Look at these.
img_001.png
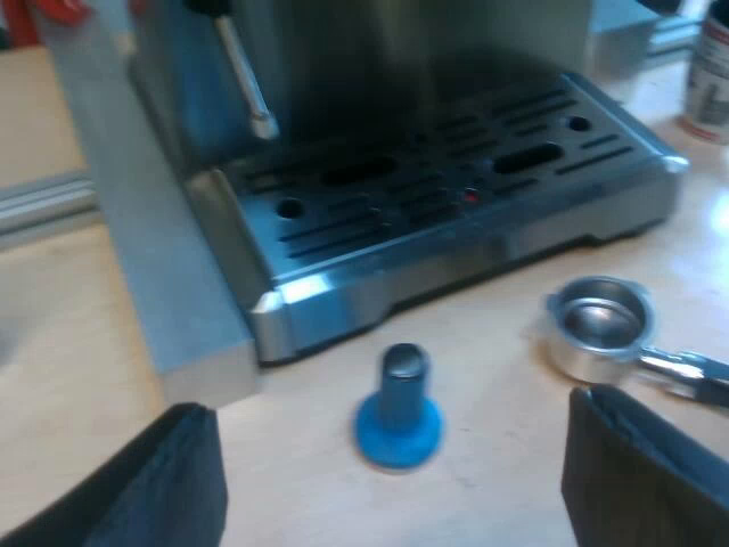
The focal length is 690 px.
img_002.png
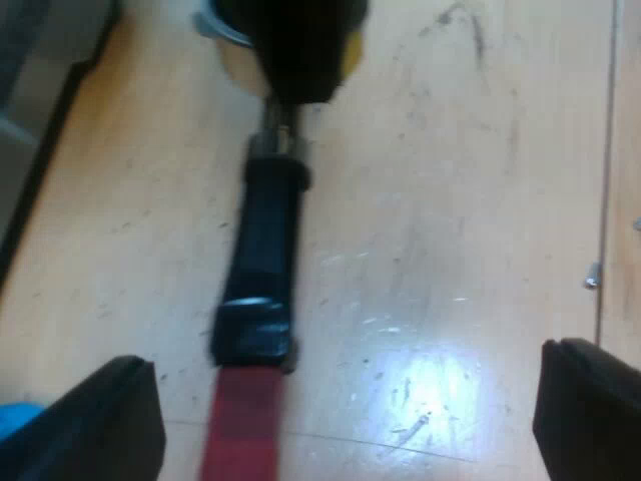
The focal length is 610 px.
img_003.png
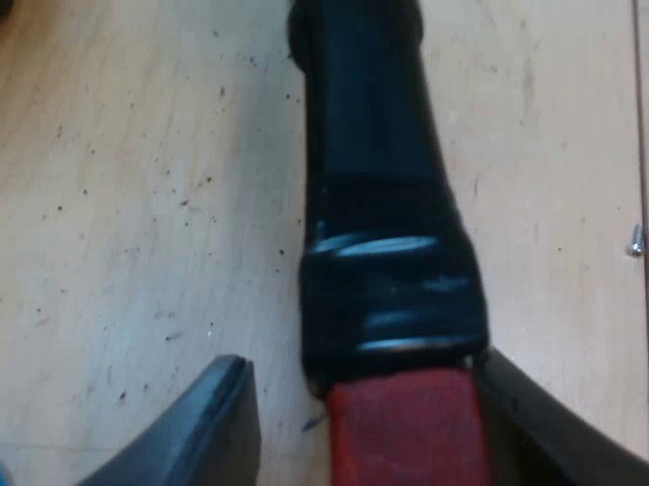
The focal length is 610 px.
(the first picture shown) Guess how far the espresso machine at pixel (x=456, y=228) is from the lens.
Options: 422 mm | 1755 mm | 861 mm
422 mm
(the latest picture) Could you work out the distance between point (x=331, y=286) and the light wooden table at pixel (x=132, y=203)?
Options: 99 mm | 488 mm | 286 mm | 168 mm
168 mm
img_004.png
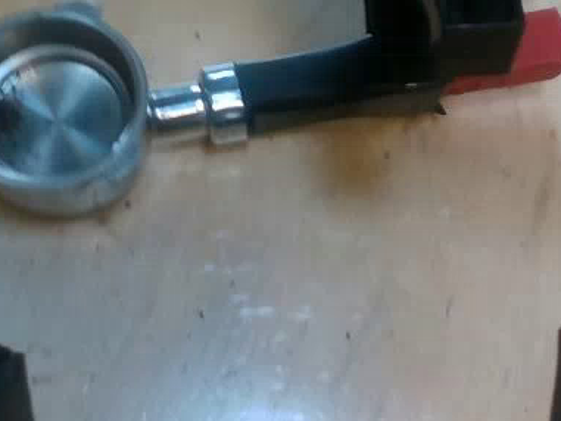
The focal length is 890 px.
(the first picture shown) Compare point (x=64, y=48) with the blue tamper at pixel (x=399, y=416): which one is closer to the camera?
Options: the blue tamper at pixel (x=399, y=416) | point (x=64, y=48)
the blue tamper at pixel (x=399, y=416)
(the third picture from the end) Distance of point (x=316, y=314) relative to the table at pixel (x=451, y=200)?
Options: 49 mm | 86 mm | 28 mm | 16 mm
86 mm
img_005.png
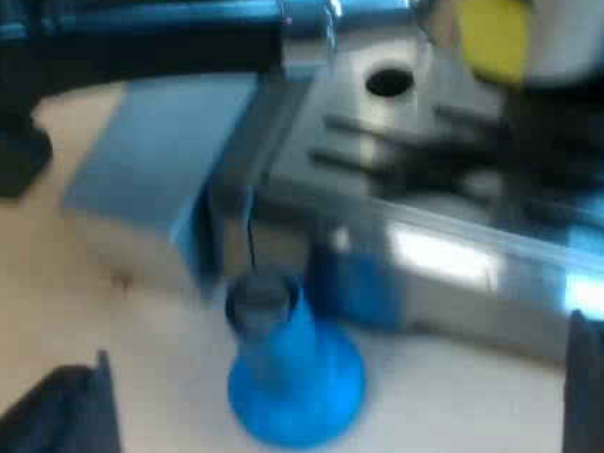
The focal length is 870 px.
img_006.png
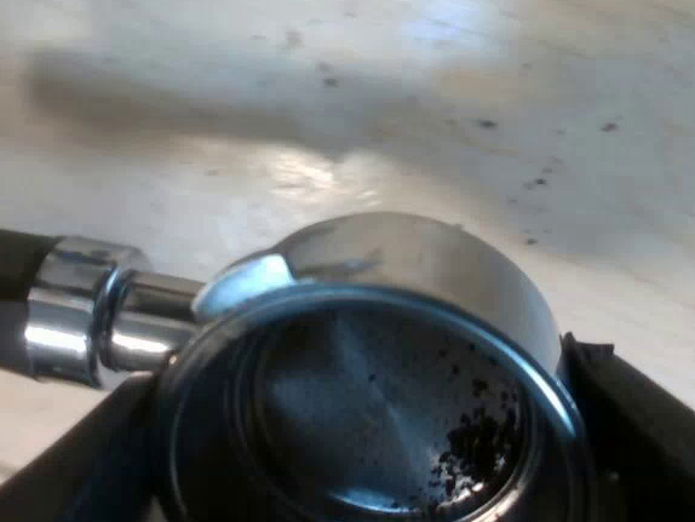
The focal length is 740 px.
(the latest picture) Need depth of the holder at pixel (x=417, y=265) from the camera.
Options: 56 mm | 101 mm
101 mm
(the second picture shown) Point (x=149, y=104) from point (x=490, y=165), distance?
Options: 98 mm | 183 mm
183 mm
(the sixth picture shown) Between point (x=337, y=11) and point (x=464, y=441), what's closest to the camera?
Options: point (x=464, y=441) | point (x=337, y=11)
point (x=464, y=441)
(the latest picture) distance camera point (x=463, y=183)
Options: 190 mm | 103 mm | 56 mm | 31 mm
190 mm
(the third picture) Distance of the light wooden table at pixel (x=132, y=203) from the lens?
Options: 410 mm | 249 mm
249 mm
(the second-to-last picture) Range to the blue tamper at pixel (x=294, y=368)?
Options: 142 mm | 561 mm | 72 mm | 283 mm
283 mm
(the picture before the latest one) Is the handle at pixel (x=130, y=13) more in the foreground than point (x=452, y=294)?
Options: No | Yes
Yes
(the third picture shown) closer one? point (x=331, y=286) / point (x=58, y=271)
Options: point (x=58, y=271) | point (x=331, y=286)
point (x=331, y=286)
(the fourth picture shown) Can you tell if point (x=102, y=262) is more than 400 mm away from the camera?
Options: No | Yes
No
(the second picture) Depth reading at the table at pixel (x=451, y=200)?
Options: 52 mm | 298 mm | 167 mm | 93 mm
298 mm
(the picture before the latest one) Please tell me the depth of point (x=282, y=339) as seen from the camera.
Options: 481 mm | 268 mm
268 mm
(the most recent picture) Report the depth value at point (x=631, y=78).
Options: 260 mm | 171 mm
171 mm
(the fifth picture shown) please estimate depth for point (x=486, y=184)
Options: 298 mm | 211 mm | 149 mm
298 mm
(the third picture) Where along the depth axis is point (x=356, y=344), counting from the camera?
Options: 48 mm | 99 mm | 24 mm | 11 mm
99 mm
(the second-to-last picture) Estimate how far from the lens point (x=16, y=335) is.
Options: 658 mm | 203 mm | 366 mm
366 mm
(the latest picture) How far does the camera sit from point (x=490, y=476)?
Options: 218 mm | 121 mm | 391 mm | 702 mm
121 mm
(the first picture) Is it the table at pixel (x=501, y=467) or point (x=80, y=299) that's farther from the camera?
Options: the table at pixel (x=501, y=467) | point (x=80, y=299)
point (x=80, y=299)
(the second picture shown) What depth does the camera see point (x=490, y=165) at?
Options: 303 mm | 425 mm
303 mm
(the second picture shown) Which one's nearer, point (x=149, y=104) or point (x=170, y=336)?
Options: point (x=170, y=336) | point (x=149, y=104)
point (x=170, y=336)
